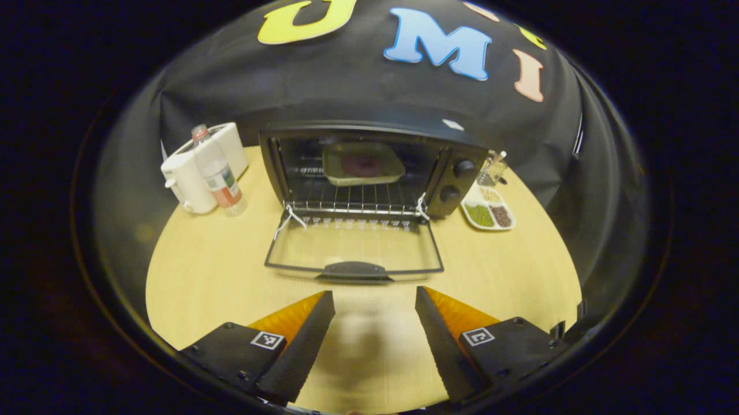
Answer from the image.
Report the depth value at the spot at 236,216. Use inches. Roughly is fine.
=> Around 13 inches.
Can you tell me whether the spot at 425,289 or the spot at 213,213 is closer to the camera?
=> The spot at 425,289.
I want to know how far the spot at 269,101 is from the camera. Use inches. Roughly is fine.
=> Around 16 inches.
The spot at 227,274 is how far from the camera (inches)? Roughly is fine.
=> Around 9 inches.
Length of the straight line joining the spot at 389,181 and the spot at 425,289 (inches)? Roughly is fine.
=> Around 10 inches.
